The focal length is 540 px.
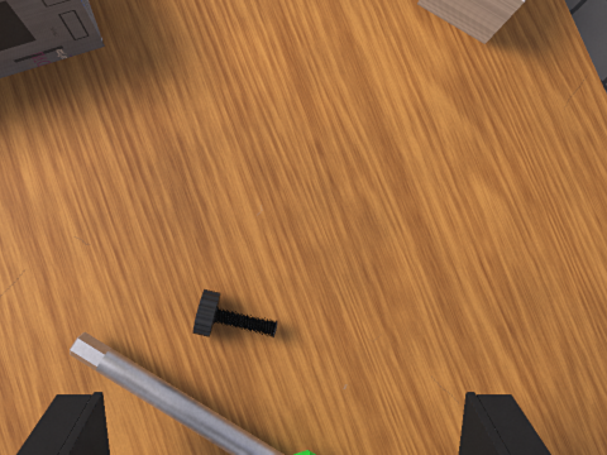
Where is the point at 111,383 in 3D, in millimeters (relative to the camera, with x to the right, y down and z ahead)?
(-62, 50, 173)

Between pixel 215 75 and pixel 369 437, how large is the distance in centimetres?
13.5

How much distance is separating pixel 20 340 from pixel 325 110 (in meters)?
0.128

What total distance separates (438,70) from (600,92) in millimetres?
63

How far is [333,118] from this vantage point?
0.195 meters

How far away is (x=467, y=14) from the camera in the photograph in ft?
0.641

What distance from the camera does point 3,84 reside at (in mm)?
183

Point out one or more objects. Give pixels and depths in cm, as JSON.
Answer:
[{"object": "bolt", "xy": [214, 315], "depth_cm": 16.8}]

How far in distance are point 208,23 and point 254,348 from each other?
4.57 inches

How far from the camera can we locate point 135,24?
191mm

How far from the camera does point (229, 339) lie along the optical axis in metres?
0.179

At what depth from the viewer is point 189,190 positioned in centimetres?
18.5

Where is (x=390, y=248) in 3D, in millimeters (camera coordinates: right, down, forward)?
(30, 7, 190)

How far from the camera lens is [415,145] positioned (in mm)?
197

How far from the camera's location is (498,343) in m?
0.190
